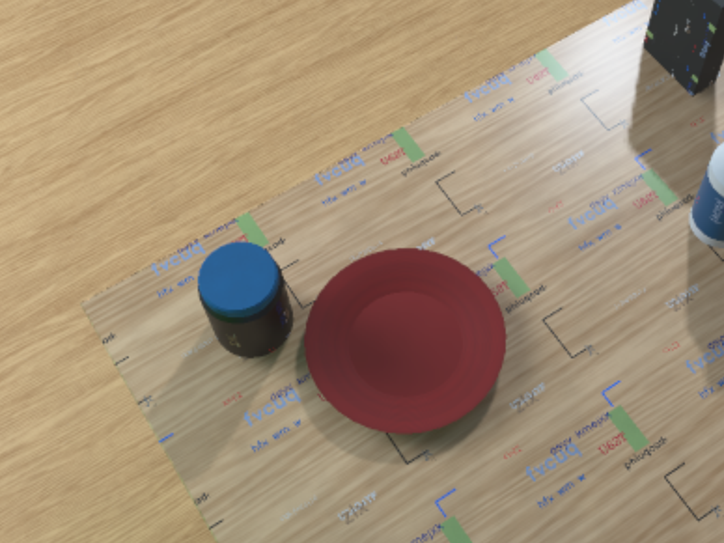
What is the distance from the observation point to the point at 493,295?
1.178 meters

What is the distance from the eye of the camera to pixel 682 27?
4.073ft

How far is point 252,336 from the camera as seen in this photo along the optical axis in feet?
3.718

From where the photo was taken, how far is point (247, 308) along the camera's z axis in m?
1.087

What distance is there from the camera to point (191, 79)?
7.253 feet

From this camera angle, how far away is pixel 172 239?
6.731 ft

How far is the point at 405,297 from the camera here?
120.2cm

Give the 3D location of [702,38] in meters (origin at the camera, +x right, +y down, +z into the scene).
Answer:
(0.375, -0.258, 1.219)

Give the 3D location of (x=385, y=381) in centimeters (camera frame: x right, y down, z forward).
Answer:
(2.4, 11.3, 116.0)

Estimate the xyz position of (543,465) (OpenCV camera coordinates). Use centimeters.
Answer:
(18.1, 19.3, 111.4)

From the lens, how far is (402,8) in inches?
89.05

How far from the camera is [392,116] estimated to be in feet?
7.037

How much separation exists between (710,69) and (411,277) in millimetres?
425

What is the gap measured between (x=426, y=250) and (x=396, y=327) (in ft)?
0.293
